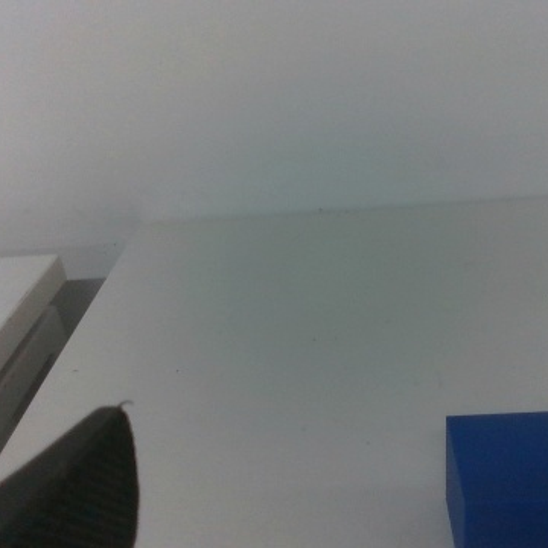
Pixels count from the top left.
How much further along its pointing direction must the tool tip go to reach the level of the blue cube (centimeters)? 14.5 centimeters
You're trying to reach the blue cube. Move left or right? right
